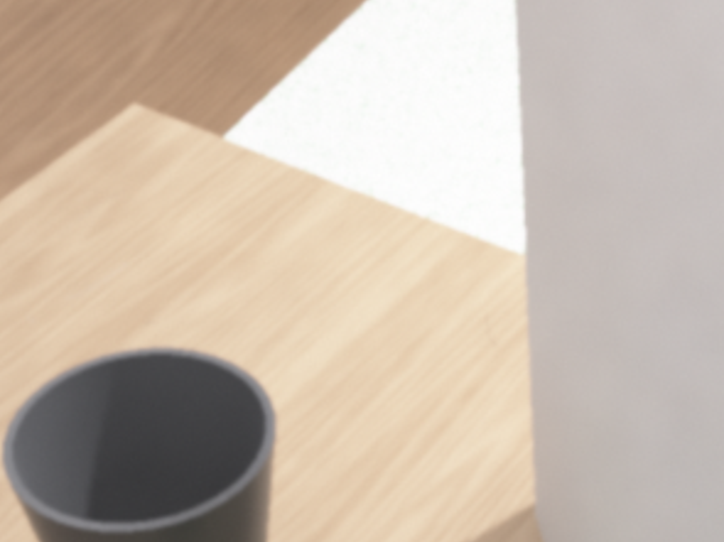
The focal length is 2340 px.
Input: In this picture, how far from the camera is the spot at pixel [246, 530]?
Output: 27.9 in
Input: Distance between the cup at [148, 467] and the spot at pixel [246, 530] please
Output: 2.6 in
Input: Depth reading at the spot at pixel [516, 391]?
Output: 32.9 in
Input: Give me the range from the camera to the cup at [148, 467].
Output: 30.1 in
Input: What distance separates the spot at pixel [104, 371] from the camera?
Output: 29.3 in
